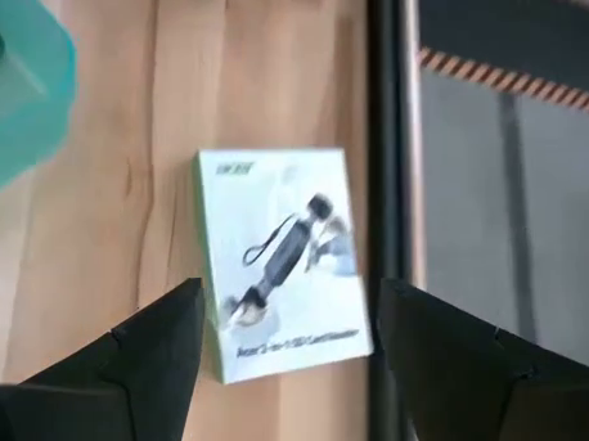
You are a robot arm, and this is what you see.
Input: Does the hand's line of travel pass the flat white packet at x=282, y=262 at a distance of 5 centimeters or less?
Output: Yes.
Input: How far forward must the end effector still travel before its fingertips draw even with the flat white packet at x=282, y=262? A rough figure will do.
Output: 10 centimeters.
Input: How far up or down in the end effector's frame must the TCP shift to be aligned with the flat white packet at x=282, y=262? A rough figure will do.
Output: Down: 4 centimeters.
